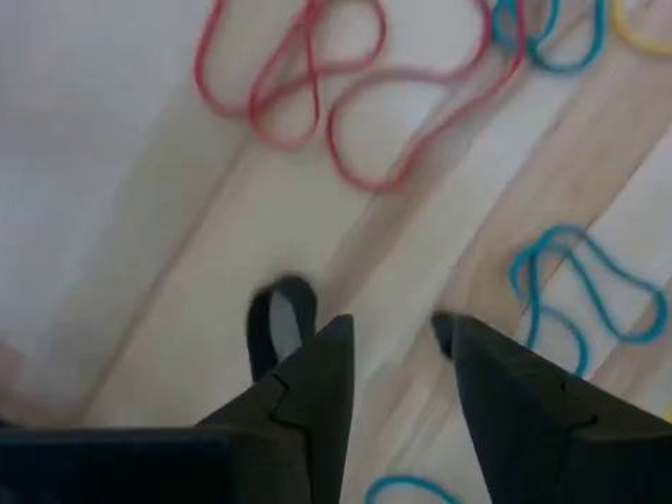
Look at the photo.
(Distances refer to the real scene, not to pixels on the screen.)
How far is it from the point at (216, 398) over to the point at (7, 119)?
13.9 cm.
Can you tell if the point at (7, 119) is more than 26 cm away from the camera? Yes or no?
No.
Find the real distance, not the image one, between the point at (200, 123) and the point at (151, 399).
12.2 cm.
